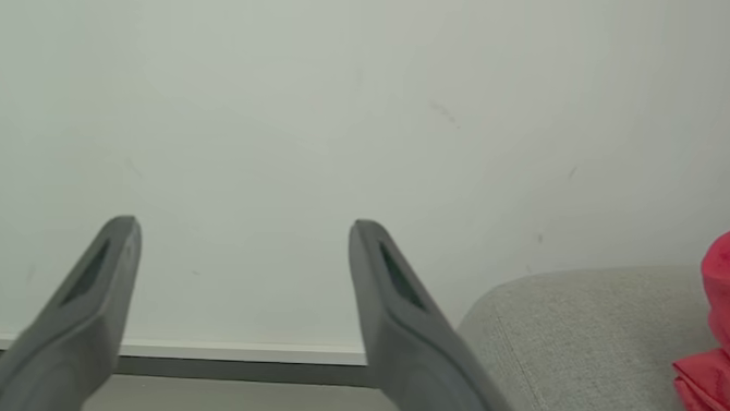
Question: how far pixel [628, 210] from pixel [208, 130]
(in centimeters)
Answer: 55.6 cm

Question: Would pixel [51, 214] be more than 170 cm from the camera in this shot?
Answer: no

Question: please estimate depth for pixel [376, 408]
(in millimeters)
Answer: 824 mm

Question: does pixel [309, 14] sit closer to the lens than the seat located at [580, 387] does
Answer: no

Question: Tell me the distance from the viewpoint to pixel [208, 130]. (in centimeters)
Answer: 69.8 cm

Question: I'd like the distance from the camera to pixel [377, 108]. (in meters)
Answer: 0.696 m

